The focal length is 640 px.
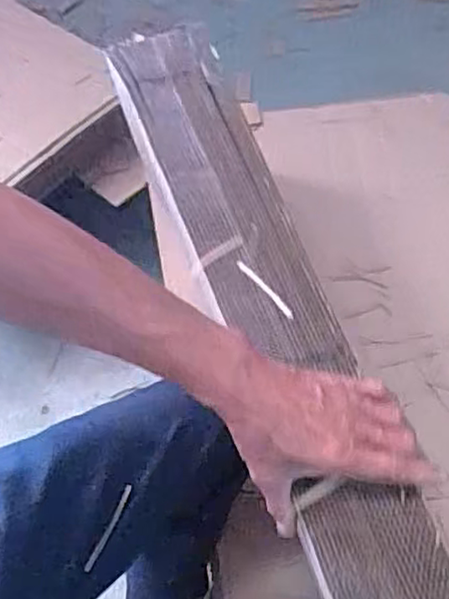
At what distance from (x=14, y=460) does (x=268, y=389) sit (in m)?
0.226

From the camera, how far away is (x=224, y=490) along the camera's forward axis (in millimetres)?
621

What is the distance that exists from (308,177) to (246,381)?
0.554 metres

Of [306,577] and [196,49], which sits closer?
[306,577]

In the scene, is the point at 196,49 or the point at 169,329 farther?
the point at 196,49

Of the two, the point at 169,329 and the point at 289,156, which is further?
the point at 289,156

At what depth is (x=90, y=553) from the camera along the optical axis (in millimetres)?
509

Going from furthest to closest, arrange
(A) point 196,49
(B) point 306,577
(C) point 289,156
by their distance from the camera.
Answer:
(C) point 289,156
(A) point 196,49
(B) point 306,577

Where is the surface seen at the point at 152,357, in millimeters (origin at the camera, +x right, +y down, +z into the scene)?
(-46, 42, 426)

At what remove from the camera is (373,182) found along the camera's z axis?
36.51 inches

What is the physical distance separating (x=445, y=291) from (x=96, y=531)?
0.537 m

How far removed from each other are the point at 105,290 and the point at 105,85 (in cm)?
81.2

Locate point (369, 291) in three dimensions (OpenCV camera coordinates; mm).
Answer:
(193, -5, 836)

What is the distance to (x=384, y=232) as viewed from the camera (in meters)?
0.874

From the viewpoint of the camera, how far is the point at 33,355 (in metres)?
1.143

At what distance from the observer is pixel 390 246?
861 mm

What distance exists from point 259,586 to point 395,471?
0.308m

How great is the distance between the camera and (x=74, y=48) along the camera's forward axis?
116.8cm

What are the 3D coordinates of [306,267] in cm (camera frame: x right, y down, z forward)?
(7.5, -2.3, 57.5)

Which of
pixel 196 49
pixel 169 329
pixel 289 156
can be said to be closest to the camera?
pixel 169 329

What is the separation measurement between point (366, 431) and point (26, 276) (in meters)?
0.256

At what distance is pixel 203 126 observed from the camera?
0.701m

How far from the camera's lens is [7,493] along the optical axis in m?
0.500
